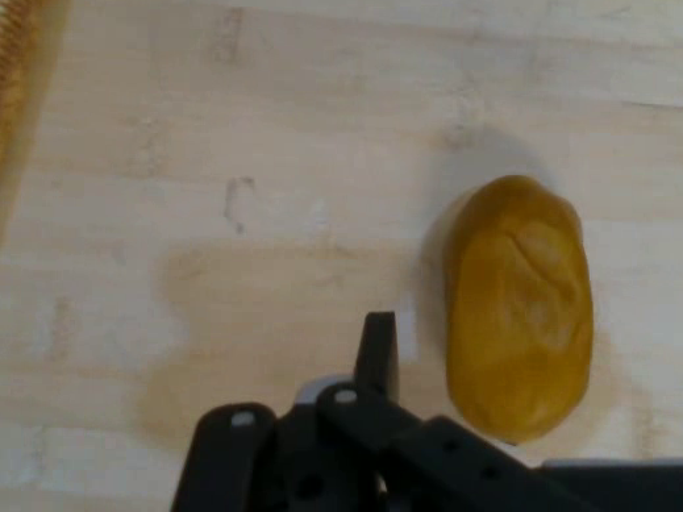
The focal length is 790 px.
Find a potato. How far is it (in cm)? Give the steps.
Pixel: (517, 306)
Opposite edges: (516, 175), (521, 442)
Size in the image = sqrt((521 - 516)**2 + (442 - 175)**2) = 267 px
Physical size ~ 9.4 cm
Depth = focal length * physical size / size in the image = 790 * 9.4 / 267 = 27.8 cm
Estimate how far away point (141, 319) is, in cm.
31.6
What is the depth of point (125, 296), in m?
0.316
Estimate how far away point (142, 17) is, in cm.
32.9
